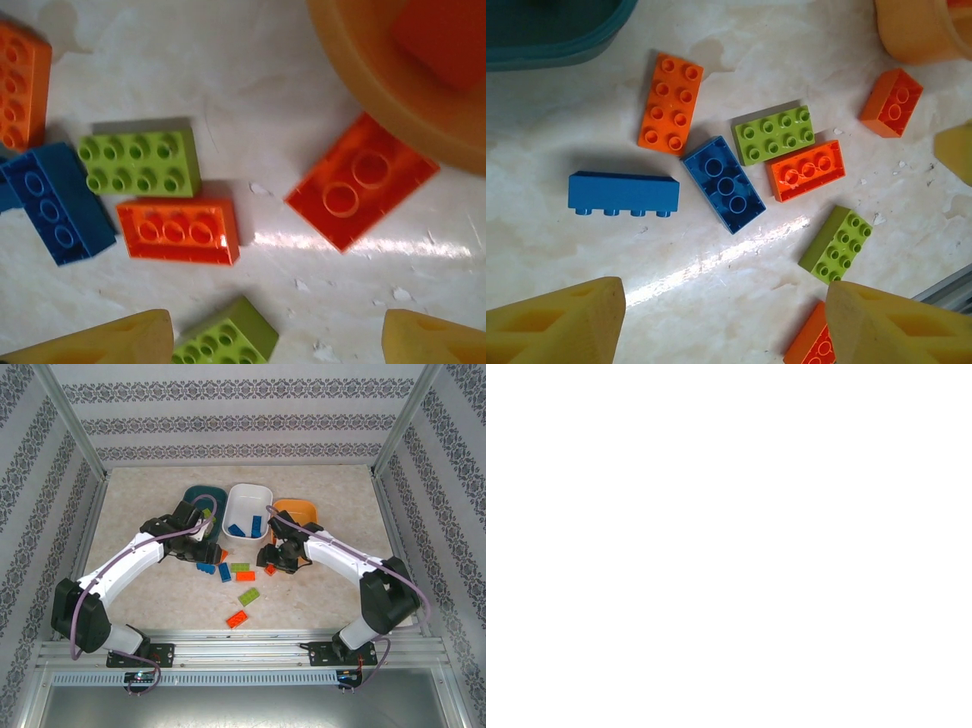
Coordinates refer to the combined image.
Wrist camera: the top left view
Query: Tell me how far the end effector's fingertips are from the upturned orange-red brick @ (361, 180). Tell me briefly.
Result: My estimate: 0.058 m.
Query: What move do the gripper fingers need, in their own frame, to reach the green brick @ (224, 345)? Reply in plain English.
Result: To get to the green brick @ (224, 345): 0.027 m to the left, 0.071 m down and 0.054 m forward.
